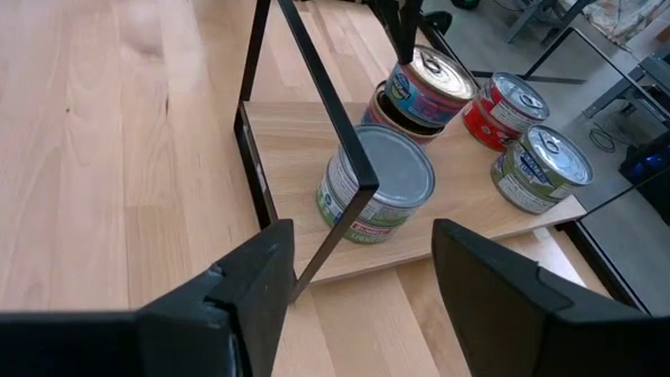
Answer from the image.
[request] If the gripper moves to the left, does it get farther from the blue-and-red-labelled tin at column 431, row 88? Answer in JSON.
[reply] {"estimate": true}
[request] Need to move the gripper away from the silver lid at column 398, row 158 — which way sideways should it go? Answer in JSON.
[reply] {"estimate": "left"}
[request] With the blue-and-red-labelled tin at column 431, row 88 as the reference, is the silver lid down or up on screen? Answer in JSON.
[reply] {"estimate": "down"}
[request] With a forward move of 5 in, do the fingertips end up short of where they'd be level with the blue-and-red-labelled tin at column 431, row 88? Answer in JSON.
[reply] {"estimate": true}
